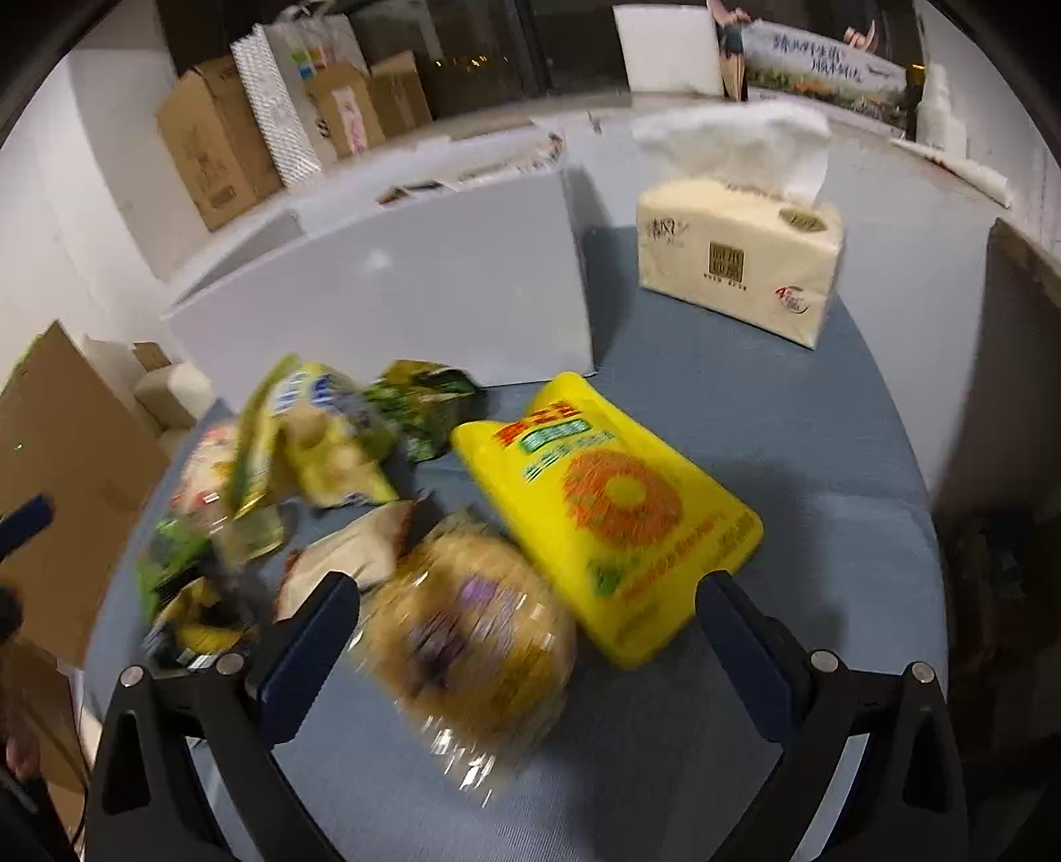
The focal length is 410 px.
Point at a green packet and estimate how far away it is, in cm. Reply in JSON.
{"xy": [425, 399], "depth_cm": 18.3}
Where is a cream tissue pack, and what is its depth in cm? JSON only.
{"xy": [735, 237], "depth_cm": 18.9}
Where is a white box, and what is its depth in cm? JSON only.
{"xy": [469, 280], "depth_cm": 18.0}
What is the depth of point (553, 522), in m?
0.147
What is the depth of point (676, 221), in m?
0.210
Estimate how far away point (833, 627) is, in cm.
11.7
